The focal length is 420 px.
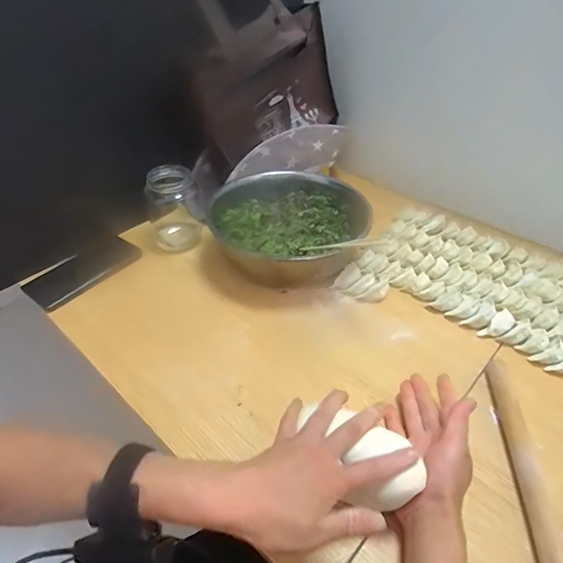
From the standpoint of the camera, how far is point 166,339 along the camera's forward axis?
1.842ft

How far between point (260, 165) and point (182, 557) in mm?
575

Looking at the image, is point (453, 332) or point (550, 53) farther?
point (550, 53)

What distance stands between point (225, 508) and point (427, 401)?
0.801 ft

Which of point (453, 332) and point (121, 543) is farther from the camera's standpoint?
point (453, 332)

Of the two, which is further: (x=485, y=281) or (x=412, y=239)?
(x=412, y=239)

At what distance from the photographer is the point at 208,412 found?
0.470m

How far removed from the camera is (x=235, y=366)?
52.3 centimetres

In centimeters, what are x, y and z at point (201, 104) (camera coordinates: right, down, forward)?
(-13.0, -28.7, 68.3)

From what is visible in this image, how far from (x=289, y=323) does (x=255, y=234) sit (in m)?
0.158

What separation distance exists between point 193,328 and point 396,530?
0.340 metres

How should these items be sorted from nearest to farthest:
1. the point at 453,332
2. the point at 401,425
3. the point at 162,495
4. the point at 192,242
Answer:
the point at 162,495, the point at 401,425, the point at 453,332, the point at 192,242

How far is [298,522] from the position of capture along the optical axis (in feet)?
1.010

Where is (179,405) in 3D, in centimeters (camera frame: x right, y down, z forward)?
(-11.5, 14.1, 47.8)

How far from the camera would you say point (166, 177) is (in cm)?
65.7

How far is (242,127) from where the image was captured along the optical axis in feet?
2.388

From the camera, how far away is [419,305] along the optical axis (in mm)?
599

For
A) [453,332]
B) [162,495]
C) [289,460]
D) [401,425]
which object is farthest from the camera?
[453,332]

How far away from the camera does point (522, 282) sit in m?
0.619

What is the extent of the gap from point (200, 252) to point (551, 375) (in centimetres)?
51.0

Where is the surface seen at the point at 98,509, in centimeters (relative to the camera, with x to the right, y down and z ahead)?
(-13.2, 16.4, 30.4)

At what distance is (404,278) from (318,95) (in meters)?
0.369

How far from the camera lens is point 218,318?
58.8 cm
